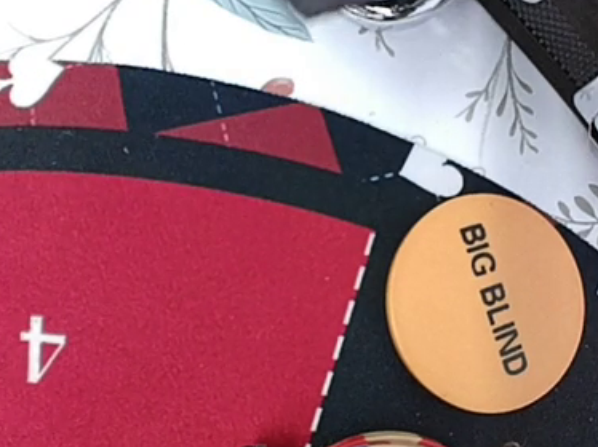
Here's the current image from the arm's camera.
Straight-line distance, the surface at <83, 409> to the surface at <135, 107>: 0.063 meters.
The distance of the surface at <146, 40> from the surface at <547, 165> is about 0.105 meters.
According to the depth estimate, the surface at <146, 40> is 0.120 meters from the camera.
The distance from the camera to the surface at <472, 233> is 0.114 meters.
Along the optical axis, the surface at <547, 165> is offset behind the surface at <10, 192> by 0.025 meters.
